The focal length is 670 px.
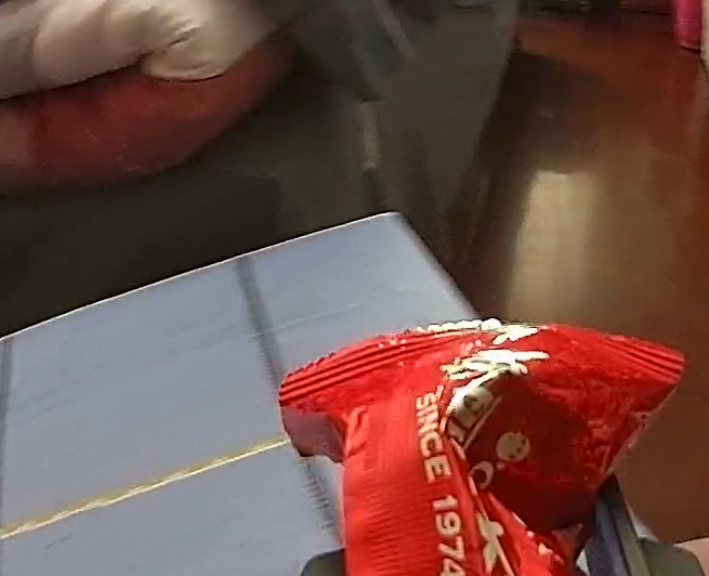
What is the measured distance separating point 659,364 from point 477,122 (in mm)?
1166

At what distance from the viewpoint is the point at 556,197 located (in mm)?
1372

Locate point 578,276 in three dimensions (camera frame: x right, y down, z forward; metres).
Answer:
(0.403, -0.023, 1.155)

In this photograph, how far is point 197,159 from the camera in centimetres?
50.3

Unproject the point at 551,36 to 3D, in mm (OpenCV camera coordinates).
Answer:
(670, -916, 2196)

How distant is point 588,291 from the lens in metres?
1.122

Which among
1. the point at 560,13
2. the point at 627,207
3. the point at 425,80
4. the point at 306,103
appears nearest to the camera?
the point at 306,103

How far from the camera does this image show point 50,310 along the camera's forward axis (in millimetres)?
603

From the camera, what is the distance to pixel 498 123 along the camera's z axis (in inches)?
65.47

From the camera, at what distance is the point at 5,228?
0.581 m

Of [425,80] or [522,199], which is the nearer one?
[425,80]

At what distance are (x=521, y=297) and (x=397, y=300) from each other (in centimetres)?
80.9

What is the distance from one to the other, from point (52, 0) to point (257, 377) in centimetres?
35.4

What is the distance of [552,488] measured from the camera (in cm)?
9.5

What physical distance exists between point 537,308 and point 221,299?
0.813 meters

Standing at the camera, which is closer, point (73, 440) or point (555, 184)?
point (73, 440)

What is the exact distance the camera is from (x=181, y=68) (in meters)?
0.426

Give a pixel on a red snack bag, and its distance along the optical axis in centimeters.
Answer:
(493,529), 8.3 centimeters
